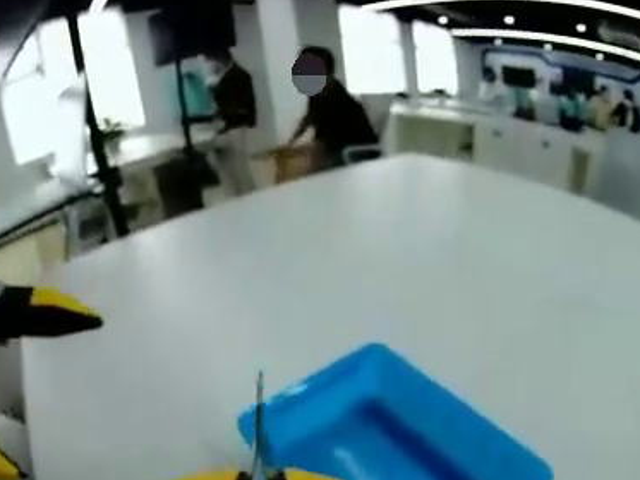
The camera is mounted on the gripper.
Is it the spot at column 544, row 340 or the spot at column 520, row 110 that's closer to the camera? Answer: The nearer one is the spot at column 544, row 340.
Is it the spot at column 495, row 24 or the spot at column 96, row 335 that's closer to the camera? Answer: The nearer one is the spot at column 96, row 335.
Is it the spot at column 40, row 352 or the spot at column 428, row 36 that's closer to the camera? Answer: The nearer one is the spot at column 40, row 352.
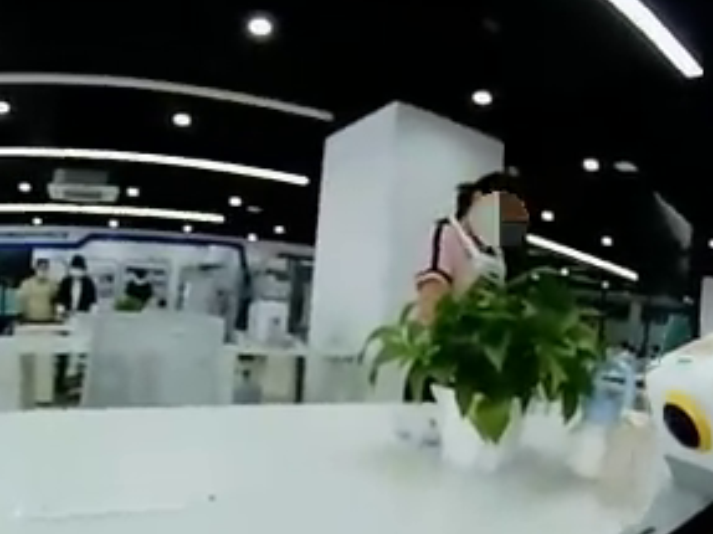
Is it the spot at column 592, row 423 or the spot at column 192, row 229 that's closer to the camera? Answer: The nearer one is the spot at column 592, row 423.
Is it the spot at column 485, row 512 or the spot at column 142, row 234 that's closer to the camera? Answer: The nearer one is the spot at column 485, row 512.
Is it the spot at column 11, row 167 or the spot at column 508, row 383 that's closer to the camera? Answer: The nearer one is the spot at column 508, row 383.
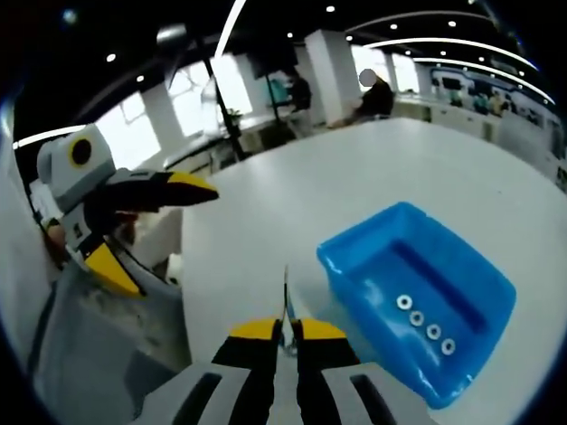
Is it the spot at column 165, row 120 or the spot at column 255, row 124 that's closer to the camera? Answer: The nearer one is the spot at column 255, row 124.
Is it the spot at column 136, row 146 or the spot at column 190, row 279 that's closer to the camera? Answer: The nearer one is the spot at column 190, row 279.
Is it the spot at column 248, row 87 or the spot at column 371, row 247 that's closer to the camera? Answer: The nearer one is the spot at column 371, row 247.
